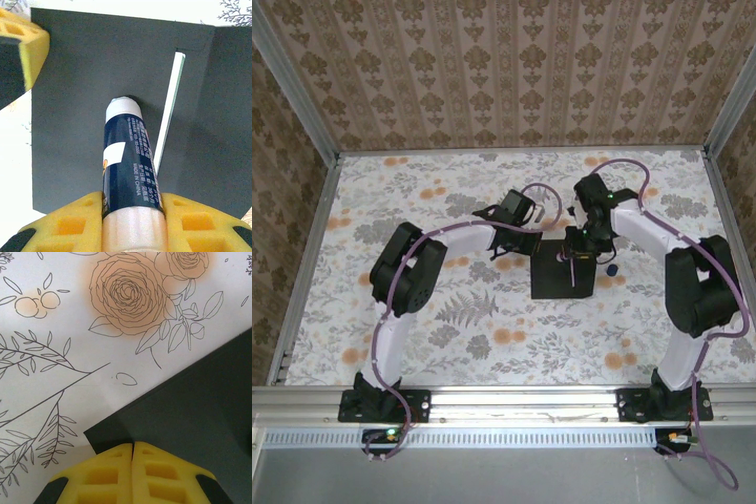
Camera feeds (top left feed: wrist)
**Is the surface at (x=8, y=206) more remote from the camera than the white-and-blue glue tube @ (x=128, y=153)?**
yes

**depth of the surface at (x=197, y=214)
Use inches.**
2.8in

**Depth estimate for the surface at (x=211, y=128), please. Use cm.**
13.3cm

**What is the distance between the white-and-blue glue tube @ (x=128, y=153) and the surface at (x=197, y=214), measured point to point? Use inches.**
1.5in

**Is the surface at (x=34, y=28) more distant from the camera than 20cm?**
no

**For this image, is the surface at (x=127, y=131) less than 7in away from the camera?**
yes

